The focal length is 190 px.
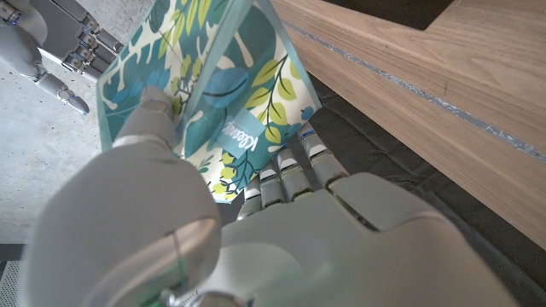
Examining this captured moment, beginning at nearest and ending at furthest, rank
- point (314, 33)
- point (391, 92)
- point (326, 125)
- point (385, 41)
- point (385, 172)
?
point (385, 41), point (391, 92), point (314, 33), point (385, 172), point (326, 125)

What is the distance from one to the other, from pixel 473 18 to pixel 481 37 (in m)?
0.020

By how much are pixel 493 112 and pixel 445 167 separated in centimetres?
24.8

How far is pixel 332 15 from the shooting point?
0.363m

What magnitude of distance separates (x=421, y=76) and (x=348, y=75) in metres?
0.238

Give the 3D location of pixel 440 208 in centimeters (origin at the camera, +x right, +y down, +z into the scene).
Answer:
(40.8, 11.0, 45.3)

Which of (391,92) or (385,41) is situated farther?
(391,92)

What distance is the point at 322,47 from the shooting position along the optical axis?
0.506 meters

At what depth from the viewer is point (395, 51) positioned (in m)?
0.292

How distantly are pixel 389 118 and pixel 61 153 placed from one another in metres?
1.227

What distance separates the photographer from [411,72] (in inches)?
11.68

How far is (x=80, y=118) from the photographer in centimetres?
76.2

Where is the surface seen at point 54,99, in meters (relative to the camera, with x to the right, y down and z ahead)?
(-0.775, -0.195, 0.691)

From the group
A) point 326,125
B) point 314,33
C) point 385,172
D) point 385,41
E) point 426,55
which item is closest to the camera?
point 426,55

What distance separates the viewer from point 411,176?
50.4 cm

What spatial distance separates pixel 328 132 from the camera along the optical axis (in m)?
0.679

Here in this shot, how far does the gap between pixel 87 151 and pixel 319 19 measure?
104.3 cm

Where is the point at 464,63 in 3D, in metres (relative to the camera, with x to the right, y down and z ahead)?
(0.220, -0.097, 0.215)

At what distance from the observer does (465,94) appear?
0.243 metres

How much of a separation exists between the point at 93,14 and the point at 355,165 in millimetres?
933

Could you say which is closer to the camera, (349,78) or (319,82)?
(349,78)

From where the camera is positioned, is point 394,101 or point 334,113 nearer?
point 394,101

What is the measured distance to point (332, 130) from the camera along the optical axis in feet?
2.217
